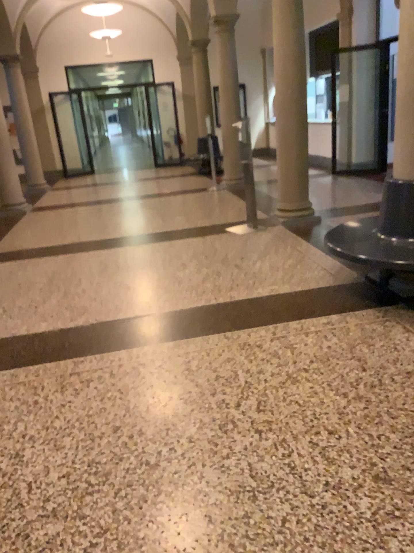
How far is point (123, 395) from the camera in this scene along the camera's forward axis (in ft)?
8.43

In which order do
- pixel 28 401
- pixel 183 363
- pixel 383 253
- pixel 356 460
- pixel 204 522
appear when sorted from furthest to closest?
pixel 383 253 > pixel 183 363 > pixel 28 401 > pixel 356 460 > pixel 204 522

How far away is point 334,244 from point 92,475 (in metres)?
2.38

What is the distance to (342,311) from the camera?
3312mm

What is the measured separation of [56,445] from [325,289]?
2.32m

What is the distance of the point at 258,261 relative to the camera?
448cm

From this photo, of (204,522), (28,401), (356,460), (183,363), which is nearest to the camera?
(204,522)

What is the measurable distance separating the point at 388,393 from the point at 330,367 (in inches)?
14.4

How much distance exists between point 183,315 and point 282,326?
77 centimetres

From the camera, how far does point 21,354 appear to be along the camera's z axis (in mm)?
3143

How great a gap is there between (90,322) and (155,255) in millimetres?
1602

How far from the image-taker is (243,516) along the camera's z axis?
174 centimetres

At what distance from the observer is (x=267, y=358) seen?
279cm

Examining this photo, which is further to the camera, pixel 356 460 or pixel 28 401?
pixel 28 401

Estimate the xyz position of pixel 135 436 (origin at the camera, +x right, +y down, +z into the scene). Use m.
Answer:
(-0.34, 0.80, 2.23)

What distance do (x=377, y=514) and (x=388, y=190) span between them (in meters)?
2.42

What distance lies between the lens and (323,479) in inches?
73.7

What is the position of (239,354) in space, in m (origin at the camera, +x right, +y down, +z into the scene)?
(0.21, 0.52, 2.87)

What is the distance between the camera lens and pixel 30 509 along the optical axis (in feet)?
6.15

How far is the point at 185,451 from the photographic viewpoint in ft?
6.89

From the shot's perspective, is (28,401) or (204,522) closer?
(204,522)

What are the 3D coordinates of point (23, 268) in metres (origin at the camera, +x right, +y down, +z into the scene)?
(-1.95, -0.03, 4.92)
